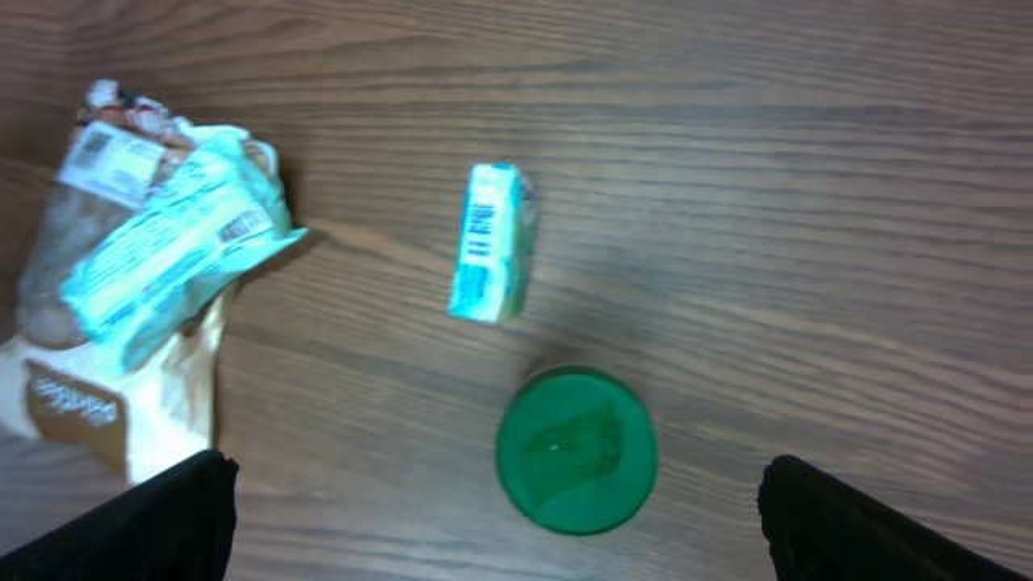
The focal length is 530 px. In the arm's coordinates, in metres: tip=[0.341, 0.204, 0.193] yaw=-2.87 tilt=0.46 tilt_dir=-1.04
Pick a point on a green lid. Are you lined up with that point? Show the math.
Green lid: at (575, 446)
Going straight down, the gripper lands at: (548, 378)
Error right in the image ≈ 0.010 m
Error up in the image ≈ -0.027 m
Image right, in the arm's axes = (cos(yaw), sin(yaw)) = (cos(-2.87), sin(-2.87)) = (-0.963, -0.268)
Image up, in the arm's axes = (-sin(yaw), cos(yaw)) = (0.268, -0.963)
Move = error right * image right + error up * image up = 0.010 * (-0.963, -0.268) + (-0.027) * (0.268, -0.963) = (-0.017, 0.023) m
Goal = tip + move = (0.341, 0.204) + (-0.017, 0.023) = (0.324, 0.227) m
Distance to move = sqrt((-0.017)^2 + 0.023^2) = 0.029 m
Lined up (within 0.02 m)? 0.029 >= 0.02, so no
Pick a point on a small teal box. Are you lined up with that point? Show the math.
Small teal box: at (501, 217)
Going straight down, the gripper lands at: (548, 378)
Error right in the image ≈ -0.025 m
Error up in the image ≈ 0.069 m
Image right, in the arm's axes = (cos(yaw), sin(yaw)) = (cos(-2.87), sin(-2.87)) = (-0.963, -0.268)
Image up, in the arm's axes = (-sin(yaw), cos(yaw)) = (0.268, -0.963)
Move = error right * image right + error up * image up = -0.025 * (-0.963, -0.268) + 0.069 * (0.268, -0.963) = (0.043, -0.060) m
Goal = tip + move = (0.341, 0.204) + (0.043, -0.060) = (0.384, 0.144) m
Distance to move = sqrt(0.043^2 + (-0.060)^2) = 0.074 m
Lined up (within 0.02 m)? 0.074 >= 0.02, so no
